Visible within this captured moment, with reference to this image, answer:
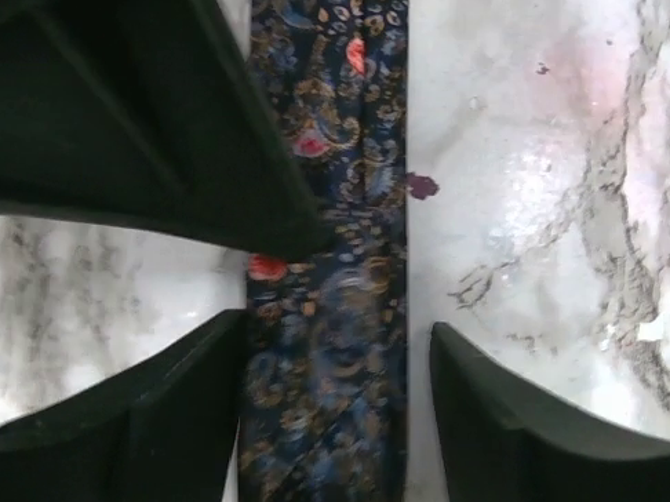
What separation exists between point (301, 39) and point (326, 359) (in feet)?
0.29

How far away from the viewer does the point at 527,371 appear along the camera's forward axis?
0.491 feet

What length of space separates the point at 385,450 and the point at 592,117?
11.1 centimetres

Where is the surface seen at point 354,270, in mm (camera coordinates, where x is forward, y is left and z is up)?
(138, -5, -5)

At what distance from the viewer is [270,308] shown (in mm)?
138

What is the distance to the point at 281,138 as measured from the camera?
11.2 cm

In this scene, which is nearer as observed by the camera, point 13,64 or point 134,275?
point 13,64

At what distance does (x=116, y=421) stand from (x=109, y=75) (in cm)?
5.7

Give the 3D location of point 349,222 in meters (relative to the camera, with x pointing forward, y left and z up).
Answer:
(0.141, -0.004, 0.007)

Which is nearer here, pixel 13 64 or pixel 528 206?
pixel 13 64

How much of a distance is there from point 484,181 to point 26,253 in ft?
0.46

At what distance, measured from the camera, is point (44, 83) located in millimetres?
92

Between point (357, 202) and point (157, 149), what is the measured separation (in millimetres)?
55

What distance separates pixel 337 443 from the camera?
0.426 feet

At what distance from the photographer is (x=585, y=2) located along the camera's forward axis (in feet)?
0.52

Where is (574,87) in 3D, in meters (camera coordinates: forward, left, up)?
(0.157, -0.070, 0.048)

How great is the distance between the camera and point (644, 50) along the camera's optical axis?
156mm

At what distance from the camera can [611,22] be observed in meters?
0.16

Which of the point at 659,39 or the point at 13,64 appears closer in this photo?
the point at 13,64

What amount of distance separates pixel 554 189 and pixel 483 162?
2.2 centimetres

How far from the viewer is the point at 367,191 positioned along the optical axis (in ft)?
0.47
